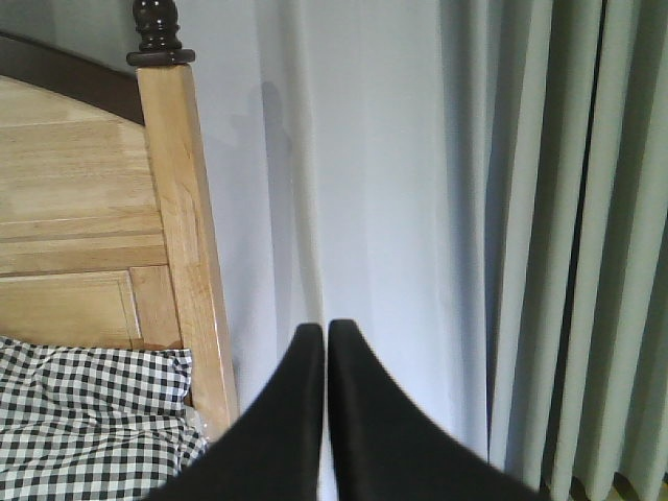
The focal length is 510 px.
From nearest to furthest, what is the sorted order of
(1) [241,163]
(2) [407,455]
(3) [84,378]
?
1. (2) [407,455]
2. (3) [84,378]
3. (1) [241,163]

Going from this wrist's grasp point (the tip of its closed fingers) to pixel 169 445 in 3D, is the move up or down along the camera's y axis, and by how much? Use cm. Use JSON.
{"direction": "down", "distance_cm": 27.0}

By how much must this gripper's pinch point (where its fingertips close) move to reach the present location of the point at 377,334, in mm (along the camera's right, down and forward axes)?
(96, 159, 807)

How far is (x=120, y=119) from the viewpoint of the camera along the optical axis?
2.419 ft

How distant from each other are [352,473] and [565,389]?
3.747 ft

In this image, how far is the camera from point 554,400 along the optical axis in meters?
1.104

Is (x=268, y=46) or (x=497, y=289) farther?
(x=497, y=289)

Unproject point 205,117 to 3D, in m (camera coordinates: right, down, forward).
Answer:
(-0.197, -0.186, 0.870)

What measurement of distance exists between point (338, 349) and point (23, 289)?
2.823 feet

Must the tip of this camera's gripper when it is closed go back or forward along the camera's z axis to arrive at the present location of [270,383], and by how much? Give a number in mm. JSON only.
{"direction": "back", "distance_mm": 32}

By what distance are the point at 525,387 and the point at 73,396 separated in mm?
873

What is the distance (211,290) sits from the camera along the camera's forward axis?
80.1 centimetres

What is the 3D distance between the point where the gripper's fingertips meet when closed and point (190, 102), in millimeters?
680

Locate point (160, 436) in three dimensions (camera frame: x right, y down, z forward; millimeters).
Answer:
(-230, 295, 740)

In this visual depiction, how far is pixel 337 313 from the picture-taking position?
2.881 feet

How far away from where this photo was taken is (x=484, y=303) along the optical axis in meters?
1.006

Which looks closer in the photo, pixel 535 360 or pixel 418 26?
pixel 418 26

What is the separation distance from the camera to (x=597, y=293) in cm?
105.9

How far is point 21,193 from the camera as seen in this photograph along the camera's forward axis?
773mm

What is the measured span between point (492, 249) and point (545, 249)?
0.349ft

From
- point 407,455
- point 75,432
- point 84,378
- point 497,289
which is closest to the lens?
point 407,455

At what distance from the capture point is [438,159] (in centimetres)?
85.1

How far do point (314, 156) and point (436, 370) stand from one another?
17.38 inches

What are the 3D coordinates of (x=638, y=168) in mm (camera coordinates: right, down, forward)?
(574, -110, 954)

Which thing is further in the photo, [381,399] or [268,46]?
[268,46]

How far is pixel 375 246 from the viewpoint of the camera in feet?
2.953

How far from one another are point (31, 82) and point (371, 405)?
2.616 ft
